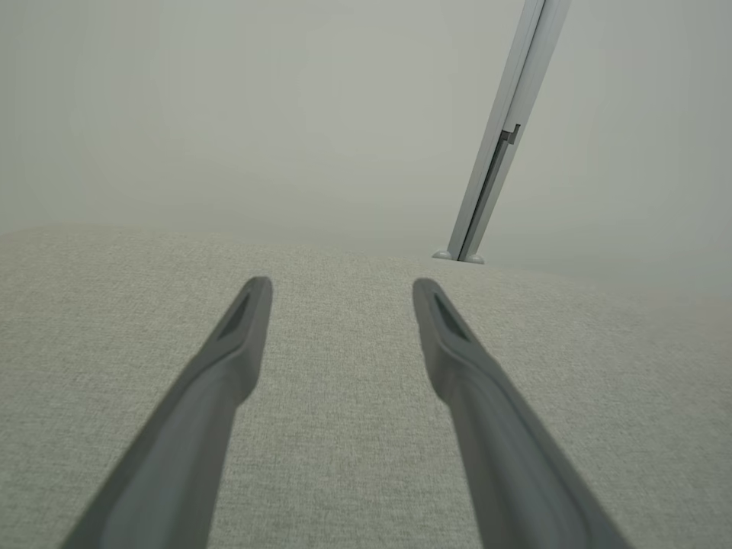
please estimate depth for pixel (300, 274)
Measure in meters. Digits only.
0.370

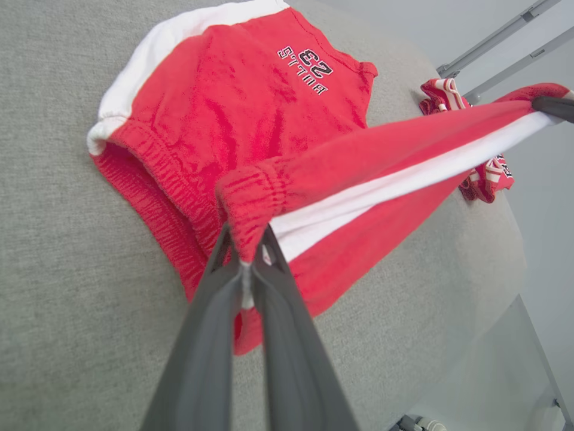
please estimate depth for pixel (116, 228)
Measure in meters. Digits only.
0.148

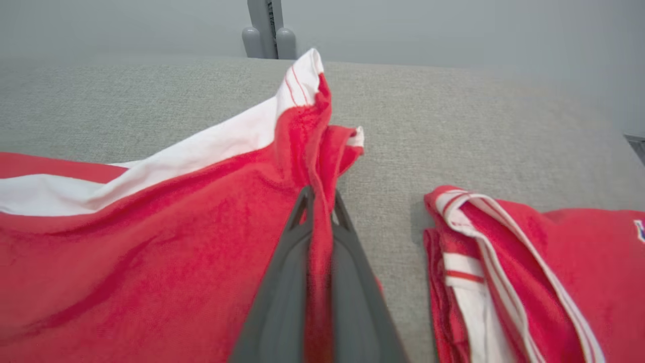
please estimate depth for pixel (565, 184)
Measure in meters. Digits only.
0.187

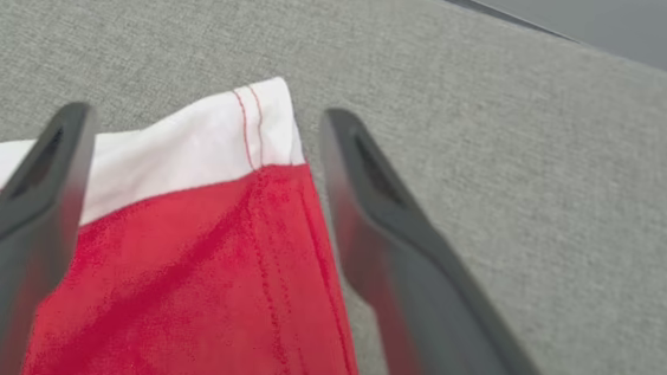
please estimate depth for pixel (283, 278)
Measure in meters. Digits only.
0.177

